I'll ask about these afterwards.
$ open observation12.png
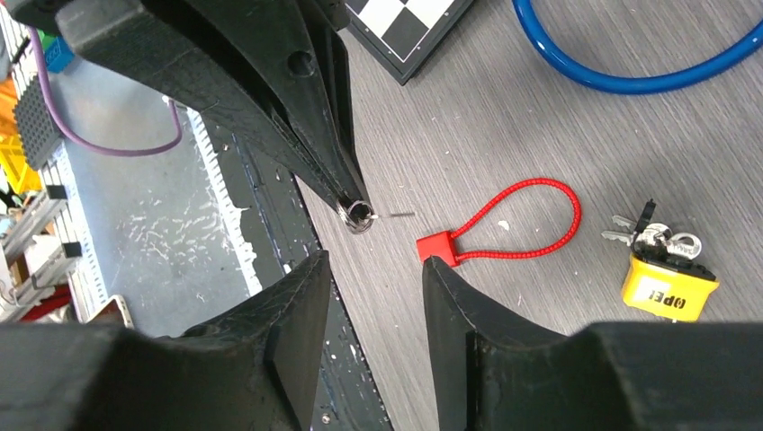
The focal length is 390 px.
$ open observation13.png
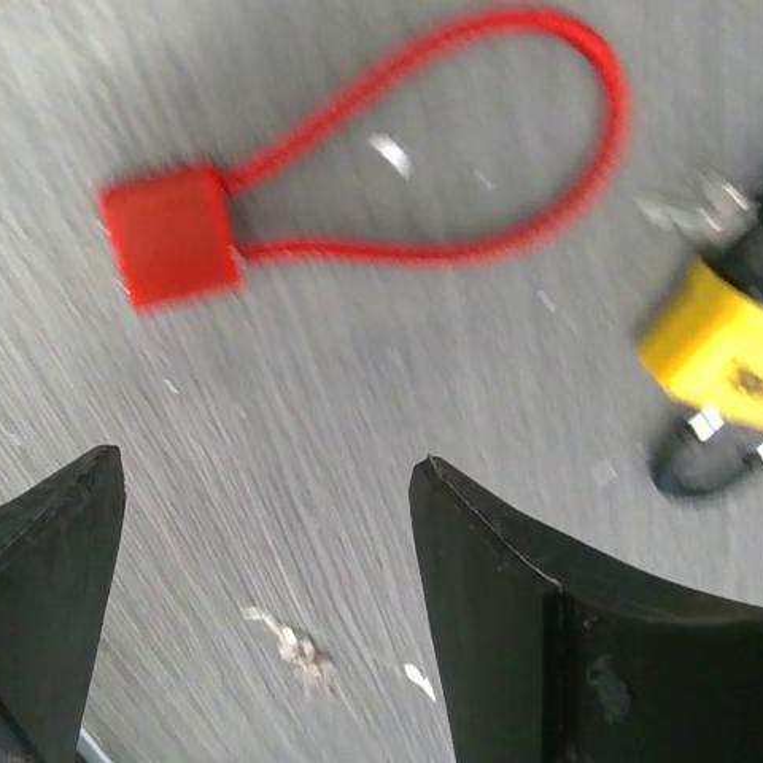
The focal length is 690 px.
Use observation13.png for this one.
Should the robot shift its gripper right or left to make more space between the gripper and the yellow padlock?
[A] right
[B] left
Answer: [B]
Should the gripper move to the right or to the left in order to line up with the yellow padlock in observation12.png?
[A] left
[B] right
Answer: [B]
